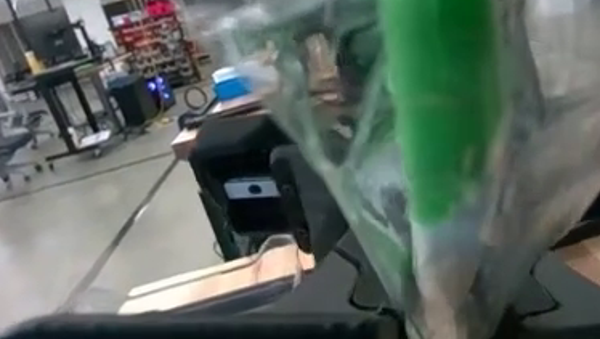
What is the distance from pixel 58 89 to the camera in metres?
5.631

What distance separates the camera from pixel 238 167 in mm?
232

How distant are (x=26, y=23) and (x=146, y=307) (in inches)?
215.19

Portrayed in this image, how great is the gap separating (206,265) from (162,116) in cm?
328.1

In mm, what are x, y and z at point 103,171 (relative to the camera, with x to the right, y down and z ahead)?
(-1799, 2, 5163)

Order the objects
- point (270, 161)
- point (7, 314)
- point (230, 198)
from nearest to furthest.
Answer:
point (270, 161), point (230, 198), point (7, 314)

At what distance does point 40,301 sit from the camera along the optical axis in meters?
3.097

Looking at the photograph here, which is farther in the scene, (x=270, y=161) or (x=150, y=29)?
(x=150, y=29)

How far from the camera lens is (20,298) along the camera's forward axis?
10.596ft

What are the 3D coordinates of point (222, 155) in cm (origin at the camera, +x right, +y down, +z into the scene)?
(-3.2, -0.7, 23.0)

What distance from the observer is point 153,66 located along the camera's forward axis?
18.285 feet

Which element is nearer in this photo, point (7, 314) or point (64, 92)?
point (7, 314)

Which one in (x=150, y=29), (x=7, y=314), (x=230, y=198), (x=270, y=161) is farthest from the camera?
(x=150, y=29)

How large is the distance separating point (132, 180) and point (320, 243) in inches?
181.78

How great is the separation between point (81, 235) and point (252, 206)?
3885 millimetres

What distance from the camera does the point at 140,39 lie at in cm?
548.2

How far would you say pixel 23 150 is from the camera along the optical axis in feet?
19.054

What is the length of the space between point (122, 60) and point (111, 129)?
0.751m

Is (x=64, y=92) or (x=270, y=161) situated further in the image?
(x=64, y=92)

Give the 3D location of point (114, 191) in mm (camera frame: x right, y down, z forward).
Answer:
(-1467, 169, 4469)

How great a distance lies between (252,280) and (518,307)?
26.00 inches

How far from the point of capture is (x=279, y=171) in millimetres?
212

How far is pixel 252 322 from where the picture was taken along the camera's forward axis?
3.6cm
